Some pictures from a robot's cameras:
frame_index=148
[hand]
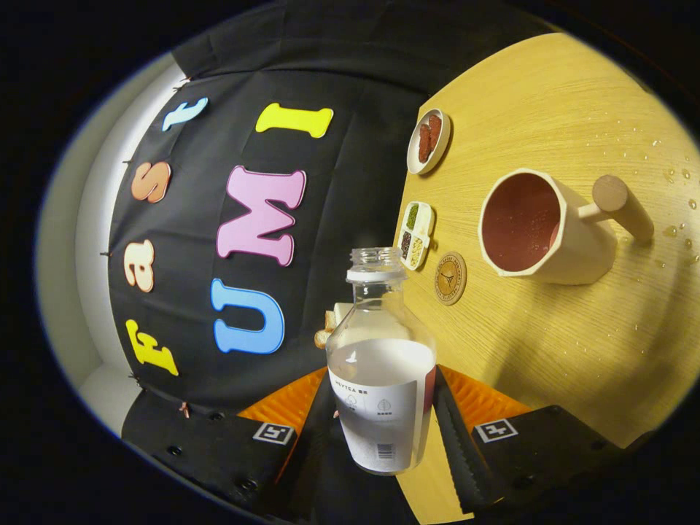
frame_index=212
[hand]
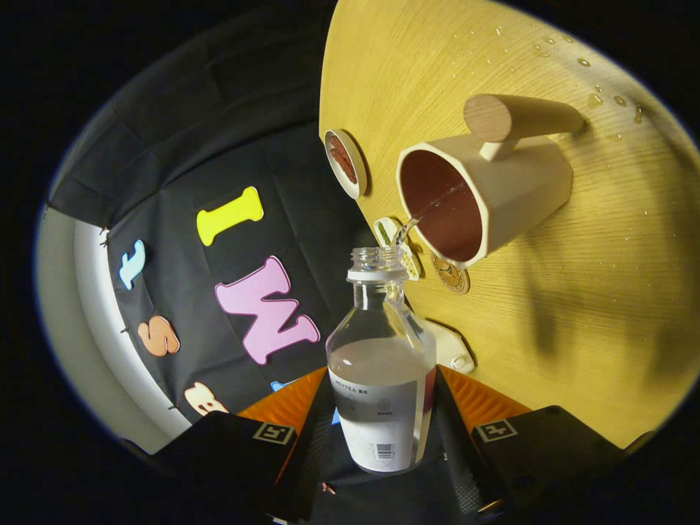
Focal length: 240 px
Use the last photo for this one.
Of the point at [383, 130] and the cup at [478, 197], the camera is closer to the cup at [478, 197].
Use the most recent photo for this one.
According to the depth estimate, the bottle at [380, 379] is 0.10 meters from the camera.
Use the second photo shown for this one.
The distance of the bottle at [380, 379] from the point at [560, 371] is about 0.28 meters.
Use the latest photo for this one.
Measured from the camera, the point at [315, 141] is 0.86 meters away.
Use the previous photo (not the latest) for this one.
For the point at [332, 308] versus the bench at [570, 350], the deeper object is the point at [332, 308].
